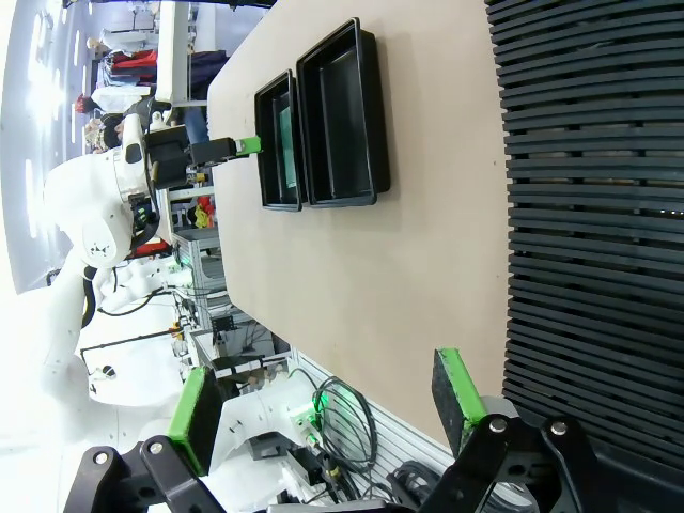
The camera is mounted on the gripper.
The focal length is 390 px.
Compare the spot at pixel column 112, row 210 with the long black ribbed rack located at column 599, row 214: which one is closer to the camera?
the long black ribbed rack located at column 599, row 214
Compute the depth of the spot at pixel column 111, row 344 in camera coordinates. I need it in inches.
96.5 in
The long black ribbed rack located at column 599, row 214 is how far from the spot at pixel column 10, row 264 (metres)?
4.547 m
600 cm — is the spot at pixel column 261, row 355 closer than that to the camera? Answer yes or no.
yes
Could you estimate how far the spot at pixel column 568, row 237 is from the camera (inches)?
8.2 in
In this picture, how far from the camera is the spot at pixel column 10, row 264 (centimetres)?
294.6 cm
